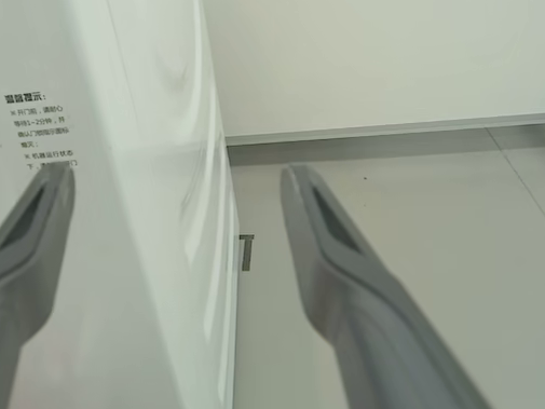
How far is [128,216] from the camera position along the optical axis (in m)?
0.288

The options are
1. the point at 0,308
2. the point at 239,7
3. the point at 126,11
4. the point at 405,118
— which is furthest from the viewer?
the point at 405,118

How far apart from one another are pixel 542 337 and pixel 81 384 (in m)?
0.546

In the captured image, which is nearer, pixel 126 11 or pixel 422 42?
pixel 126 11

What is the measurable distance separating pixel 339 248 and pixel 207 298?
0.421 meters

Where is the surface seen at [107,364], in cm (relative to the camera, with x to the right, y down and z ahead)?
(-11.3, 11.0, 36.0)

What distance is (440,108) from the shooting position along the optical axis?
921 millimetres

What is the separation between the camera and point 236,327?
0.718m

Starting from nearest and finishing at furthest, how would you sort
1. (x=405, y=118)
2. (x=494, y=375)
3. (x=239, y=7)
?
(x=494, y=375)
(x=239, y=7)
(x=405, y=118)

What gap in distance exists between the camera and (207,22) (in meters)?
0.809

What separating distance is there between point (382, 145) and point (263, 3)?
389mm

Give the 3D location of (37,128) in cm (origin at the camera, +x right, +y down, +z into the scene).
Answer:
(-11.8, -3.9, 25.1)

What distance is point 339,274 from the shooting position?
0.296 ft

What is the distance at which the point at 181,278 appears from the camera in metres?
0.391

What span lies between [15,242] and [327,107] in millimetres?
854

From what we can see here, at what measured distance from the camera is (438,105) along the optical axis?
3.006 feet

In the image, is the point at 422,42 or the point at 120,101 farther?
the point at 422,42

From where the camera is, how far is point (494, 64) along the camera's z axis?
87.8cm

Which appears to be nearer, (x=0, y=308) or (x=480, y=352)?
(x=0, y=308)

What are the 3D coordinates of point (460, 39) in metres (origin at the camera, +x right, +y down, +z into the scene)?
(0.272, -0.248, 0.849)

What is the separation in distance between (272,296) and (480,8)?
19.97 inches

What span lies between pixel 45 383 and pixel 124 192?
7.29 inches

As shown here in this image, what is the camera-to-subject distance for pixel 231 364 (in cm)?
62.9
